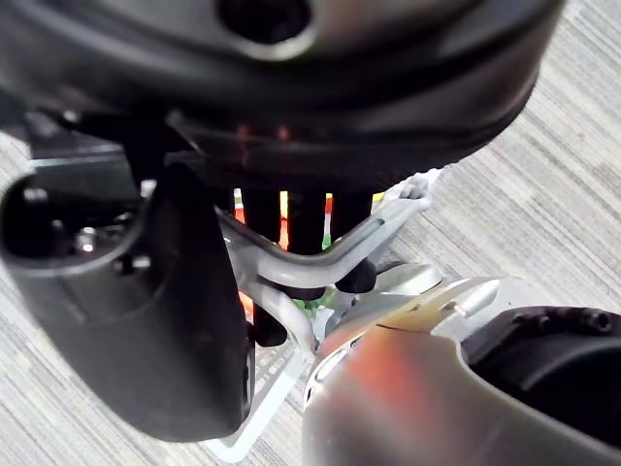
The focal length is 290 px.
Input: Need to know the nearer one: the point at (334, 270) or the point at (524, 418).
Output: The point at (524, 418)
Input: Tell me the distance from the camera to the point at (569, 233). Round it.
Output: About 23 in
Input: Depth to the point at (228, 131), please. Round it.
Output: About 2 in
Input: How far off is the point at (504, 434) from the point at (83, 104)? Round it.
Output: About 4 in
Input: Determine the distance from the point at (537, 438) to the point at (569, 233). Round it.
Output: About 28 in
